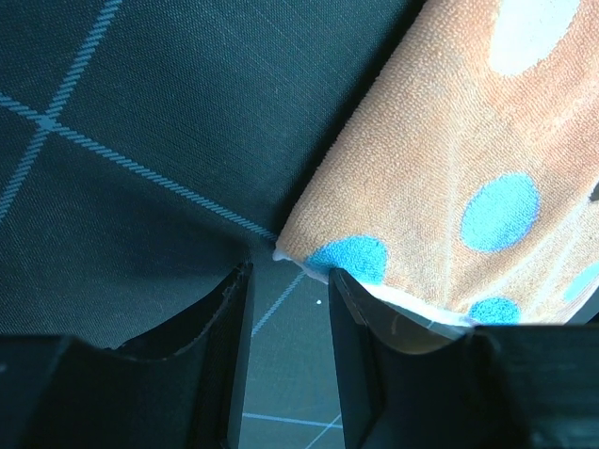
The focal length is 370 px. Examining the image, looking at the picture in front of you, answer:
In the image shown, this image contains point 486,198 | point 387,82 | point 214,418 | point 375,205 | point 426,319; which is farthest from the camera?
point 426,319

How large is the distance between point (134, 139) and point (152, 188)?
0.68 inches

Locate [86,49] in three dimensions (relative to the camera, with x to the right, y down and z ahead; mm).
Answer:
(-56, -46, 97)

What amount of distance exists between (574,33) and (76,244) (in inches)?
7.80

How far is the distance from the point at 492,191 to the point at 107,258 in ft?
0.540

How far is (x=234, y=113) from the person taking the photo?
0.119 meters

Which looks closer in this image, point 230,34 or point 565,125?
point 230,34

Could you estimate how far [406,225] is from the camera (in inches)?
6.23

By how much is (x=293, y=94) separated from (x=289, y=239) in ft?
0.177

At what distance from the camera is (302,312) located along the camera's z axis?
0.180m

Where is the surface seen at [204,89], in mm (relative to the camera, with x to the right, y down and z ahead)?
(-29, -41, 112)

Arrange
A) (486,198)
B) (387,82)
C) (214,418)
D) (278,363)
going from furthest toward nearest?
1. (278,363)
2. (486,198)
3. (387,82)
4. (214,418)

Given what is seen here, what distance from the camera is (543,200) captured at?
0.604 ft

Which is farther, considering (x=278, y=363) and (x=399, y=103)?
(x=278, y=363)

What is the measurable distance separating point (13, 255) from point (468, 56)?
16.3 centimetres

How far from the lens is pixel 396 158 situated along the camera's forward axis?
0.137m

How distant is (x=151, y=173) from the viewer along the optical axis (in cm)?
12.0

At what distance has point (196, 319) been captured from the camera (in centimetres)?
8.9

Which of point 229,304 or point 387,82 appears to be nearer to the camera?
point 229,304

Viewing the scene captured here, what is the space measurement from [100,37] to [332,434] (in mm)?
268

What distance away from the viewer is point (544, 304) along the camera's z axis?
0.239 m

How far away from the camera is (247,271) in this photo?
13.6 centimetres

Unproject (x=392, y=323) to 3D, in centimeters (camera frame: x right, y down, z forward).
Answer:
(2.2, 2.3, 8.6)
